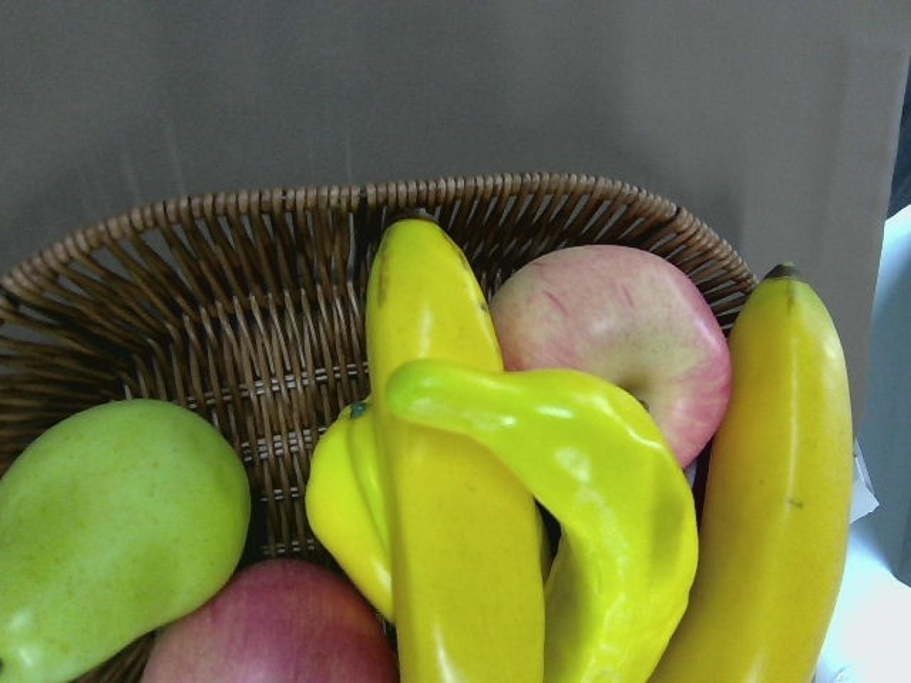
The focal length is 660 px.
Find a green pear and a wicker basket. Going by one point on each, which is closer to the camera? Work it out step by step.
Green pear: at (114, 527), depth ≈ 17.2 cm
Wicker basket: at (285, 207), depth ≈ 19.3 cm
Depths: 17.2 < 19.3
Closer to the camera: green pear
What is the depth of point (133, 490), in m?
0.178
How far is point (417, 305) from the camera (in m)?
0.180
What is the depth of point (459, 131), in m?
0.242
